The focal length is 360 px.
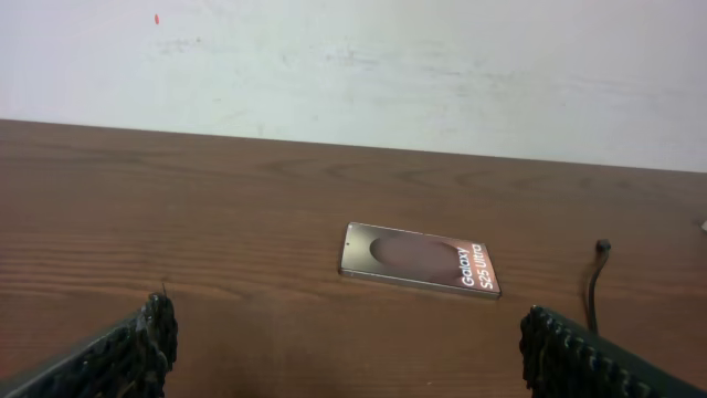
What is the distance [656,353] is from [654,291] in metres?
0.104

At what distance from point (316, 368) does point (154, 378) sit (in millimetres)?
198

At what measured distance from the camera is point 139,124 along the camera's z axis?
55.4 centimetres

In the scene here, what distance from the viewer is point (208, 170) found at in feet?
1.574

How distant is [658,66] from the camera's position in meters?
0.607

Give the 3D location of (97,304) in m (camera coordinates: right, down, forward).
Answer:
(-0.206, 0.083, 0.282)

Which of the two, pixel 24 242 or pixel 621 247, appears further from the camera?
pixel 621 247

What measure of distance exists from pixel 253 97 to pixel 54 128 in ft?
0.949

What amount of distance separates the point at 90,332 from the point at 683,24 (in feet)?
2.882

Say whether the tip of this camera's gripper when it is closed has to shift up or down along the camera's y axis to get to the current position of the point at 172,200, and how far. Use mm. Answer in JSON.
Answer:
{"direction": "up", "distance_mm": 32}

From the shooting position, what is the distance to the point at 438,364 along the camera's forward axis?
0.279 meters

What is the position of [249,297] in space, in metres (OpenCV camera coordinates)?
(-0.093, 0.085, 0.309)

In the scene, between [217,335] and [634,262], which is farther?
[634,262]

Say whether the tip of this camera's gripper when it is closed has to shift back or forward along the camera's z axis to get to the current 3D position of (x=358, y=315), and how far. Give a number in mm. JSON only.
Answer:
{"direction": "forward", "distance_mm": 215}

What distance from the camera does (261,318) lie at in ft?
0.961

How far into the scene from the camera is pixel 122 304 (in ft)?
0.936

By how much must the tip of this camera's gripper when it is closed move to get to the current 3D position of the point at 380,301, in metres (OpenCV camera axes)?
(0.022, 0.059, 0.232)

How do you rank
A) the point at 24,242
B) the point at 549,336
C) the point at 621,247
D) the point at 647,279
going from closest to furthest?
the point at 549,336 < the point at 24,242 < the point at 647,279 < the point at 621,247

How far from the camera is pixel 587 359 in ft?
0.225

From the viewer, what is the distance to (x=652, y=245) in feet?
1.568

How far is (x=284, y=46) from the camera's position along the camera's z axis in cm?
52.3

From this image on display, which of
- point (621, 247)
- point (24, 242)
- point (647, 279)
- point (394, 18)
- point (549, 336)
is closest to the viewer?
point (549, 336)

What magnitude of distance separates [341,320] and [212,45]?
1.409 feet

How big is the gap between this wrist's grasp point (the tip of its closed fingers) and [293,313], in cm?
22.2

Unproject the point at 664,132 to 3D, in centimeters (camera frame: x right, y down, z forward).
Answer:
(58.5, -12.8, 67.5)

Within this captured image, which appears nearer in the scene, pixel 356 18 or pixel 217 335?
pixel 217 335

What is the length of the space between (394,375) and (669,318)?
303mm
